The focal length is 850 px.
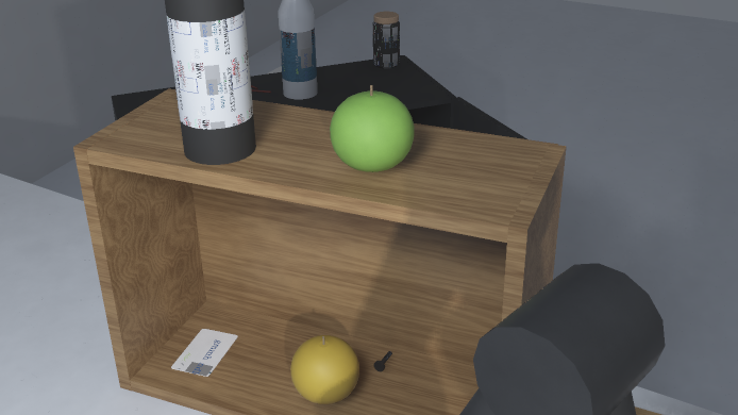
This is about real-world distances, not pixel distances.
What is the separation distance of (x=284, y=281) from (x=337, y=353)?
0.18m

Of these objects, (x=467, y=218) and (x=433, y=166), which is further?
(x=433, y=166)

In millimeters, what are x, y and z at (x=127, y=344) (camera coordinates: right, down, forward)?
(-297, 168, 1040)

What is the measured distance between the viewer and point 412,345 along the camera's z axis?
43.21 inches

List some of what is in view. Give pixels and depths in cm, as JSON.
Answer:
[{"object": "card", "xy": [204, 352], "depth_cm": 110.3}]

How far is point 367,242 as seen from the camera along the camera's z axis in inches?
41.25

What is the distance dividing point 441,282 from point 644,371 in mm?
541

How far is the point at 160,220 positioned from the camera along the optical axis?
105.9 centimetres

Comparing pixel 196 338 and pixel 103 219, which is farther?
pixel 196 338

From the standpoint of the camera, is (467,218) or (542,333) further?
(467,218)

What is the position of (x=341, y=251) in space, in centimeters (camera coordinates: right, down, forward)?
(-3.4, 5.6, 107.0)

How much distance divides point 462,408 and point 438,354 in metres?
0.10

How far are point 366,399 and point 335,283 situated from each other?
157 millimetres

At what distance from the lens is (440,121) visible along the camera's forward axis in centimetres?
191.4

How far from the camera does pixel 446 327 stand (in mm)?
1063

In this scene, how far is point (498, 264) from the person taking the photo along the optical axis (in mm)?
990

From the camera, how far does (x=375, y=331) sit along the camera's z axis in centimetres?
111.0

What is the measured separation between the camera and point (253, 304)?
46.19 inches
